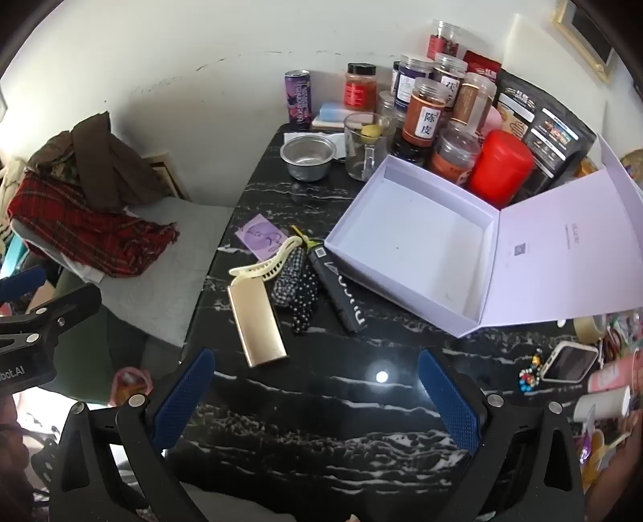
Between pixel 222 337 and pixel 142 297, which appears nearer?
pixel 222 337

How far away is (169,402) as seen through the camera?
0.07 metres

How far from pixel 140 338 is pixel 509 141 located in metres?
1.47

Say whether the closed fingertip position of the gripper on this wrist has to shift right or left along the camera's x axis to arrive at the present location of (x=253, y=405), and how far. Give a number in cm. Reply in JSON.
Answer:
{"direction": "left", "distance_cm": 8.0}

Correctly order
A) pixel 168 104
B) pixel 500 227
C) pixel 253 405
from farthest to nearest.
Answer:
1. pixel 168 104
2. pixel 500 227
3. pixel 253 405

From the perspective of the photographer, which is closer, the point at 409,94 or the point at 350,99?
the point at 409,94

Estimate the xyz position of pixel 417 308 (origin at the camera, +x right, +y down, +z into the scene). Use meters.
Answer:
(0.129, 0.044, 0.297)

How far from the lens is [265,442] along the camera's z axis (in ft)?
0.81

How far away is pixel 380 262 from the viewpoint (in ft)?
1.15

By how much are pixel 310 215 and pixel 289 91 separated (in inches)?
12.24

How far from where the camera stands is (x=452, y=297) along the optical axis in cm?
32.1

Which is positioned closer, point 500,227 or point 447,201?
point 500,227

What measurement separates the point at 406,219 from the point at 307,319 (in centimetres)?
23.3

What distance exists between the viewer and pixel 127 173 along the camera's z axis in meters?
0.59

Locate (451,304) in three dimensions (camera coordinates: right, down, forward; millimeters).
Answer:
(193, 45, 316)

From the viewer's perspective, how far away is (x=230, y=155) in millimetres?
683

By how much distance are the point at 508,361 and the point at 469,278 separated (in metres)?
0.15

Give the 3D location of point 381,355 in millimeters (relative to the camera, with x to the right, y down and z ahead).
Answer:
(81, 104, 295)

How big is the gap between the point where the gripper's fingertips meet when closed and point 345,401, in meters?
0.19

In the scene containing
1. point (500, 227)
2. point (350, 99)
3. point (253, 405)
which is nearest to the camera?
point (253, 405)

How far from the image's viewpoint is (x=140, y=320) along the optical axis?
23.95 inches

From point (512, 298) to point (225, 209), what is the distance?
2.702 ft

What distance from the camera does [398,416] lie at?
0.845 feet

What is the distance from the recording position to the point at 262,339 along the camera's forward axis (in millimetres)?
269

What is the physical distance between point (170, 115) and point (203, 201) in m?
0.41

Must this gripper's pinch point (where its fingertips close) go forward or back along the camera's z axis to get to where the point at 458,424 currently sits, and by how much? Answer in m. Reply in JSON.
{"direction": "back", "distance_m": 0.063}

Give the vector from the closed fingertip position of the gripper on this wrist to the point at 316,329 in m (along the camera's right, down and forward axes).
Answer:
(-0.001, 0.035, 0.184)
